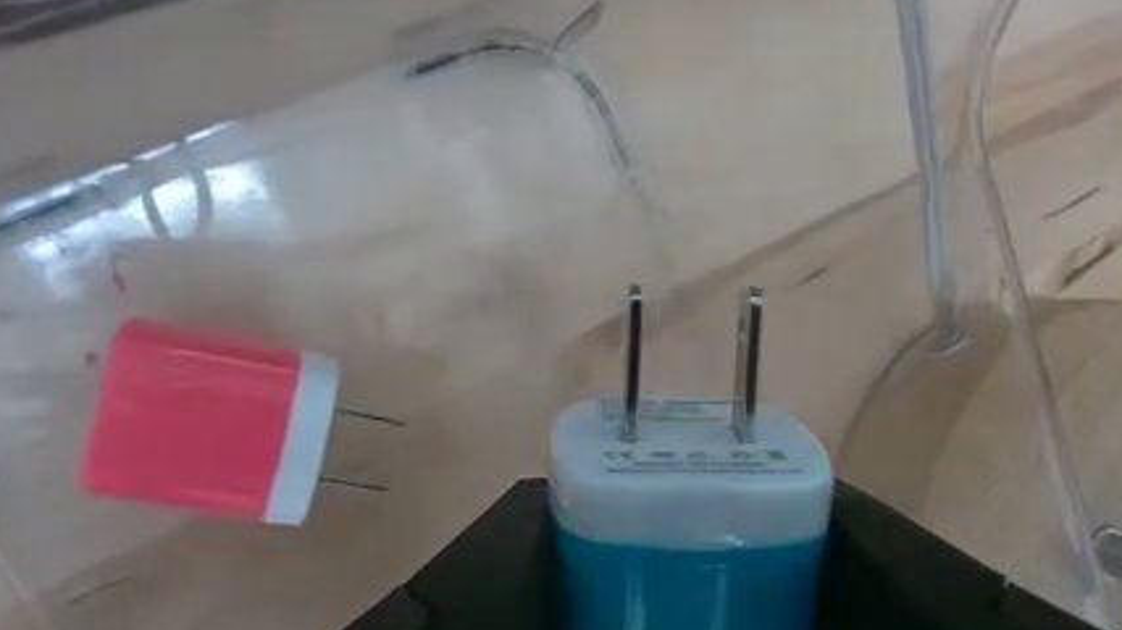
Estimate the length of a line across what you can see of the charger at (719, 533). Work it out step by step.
Real size ≈ 2.7 cm
Opposite edges: (557, 530), (822, 536)
Size in pixels = √((822 - 557)² + (536 - 530)²) = 265 px
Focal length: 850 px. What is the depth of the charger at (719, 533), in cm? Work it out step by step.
Depth = focal length · real size / size in pixels = 850 · 2.7 / 265 = 8.7 cm
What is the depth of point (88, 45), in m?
0.151
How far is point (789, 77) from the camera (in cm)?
21.8
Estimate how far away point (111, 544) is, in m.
0.158
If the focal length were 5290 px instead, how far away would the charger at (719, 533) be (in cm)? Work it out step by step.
Depth = focal length · real size / size in pixels = 5290 · 2.7 / 265 = 53.9 cm
